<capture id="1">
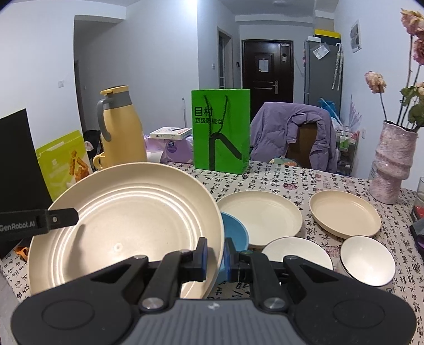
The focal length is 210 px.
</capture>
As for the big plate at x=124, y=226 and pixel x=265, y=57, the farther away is pixel x=265, y=57.
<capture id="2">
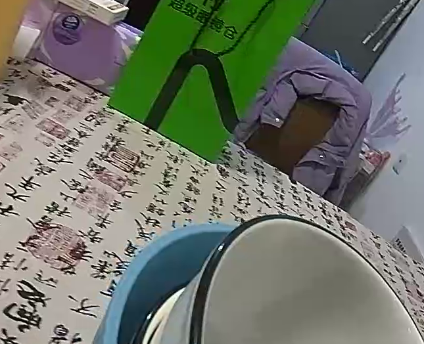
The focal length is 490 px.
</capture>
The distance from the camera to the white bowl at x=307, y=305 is 0.6 ft.
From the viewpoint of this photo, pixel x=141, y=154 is 2.0 ft away.
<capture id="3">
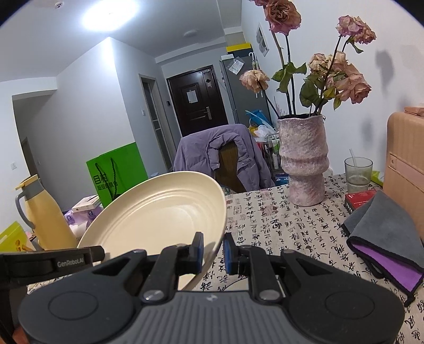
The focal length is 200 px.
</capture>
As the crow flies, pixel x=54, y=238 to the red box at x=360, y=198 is 3.1 ft.
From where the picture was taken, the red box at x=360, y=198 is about 1.3 ft away.
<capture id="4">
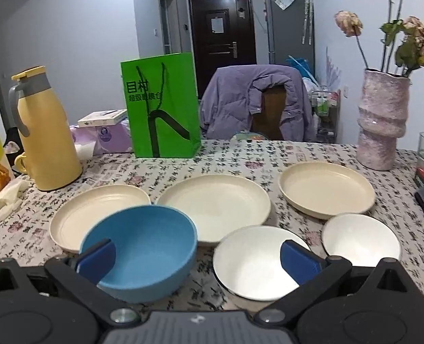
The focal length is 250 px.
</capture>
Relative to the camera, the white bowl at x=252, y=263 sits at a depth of 1.0 ft.
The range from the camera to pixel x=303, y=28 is 8.5 ft.
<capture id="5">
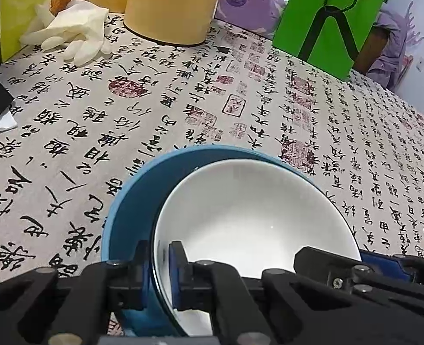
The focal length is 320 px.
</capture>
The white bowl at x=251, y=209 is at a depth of 0.6 ft.
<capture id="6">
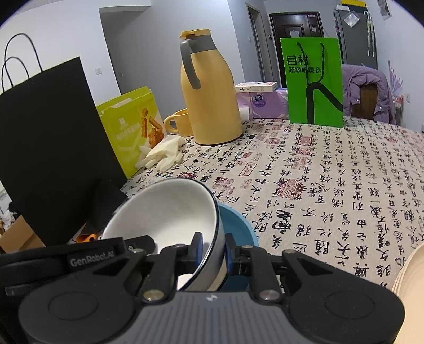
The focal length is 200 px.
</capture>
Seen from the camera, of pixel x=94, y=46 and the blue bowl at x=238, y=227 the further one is pixel x=94, y=46.
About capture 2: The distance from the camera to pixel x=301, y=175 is 4.5 ft.
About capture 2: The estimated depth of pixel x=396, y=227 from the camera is 6.1 ft.
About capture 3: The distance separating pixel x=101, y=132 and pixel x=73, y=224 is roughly 8.4 ft.
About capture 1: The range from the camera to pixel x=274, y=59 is 13.9 ft.
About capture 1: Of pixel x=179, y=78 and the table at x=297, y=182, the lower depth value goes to the table at x=297, y=182.
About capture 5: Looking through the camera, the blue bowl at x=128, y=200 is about 0.6 ft away.
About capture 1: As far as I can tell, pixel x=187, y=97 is 9.7 ft from the camera.
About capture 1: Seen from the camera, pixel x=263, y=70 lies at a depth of 14.6 ft.
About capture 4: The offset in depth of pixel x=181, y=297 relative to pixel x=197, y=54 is -14.4 ft.
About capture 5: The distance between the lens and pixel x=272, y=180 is 0.6 ft.
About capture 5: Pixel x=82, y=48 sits 1.2 ft from the camera.
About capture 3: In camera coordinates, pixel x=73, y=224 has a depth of 2.3 ft.
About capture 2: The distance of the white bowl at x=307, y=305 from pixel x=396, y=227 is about 6.1 ft.
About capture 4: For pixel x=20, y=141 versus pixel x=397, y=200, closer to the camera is pixel x=397, y=200.
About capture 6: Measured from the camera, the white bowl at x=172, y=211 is 0.6 ft away.
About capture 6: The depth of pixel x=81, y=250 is 0.3 ft.
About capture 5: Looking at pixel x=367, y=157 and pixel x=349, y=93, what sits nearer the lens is pixel x=367, y=157.
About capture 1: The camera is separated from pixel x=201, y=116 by 2.2 ft.
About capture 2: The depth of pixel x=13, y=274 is 1.0 ft.
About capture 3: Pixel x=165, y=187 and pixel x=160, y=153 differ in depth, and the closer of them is pixel x=165, y=187.
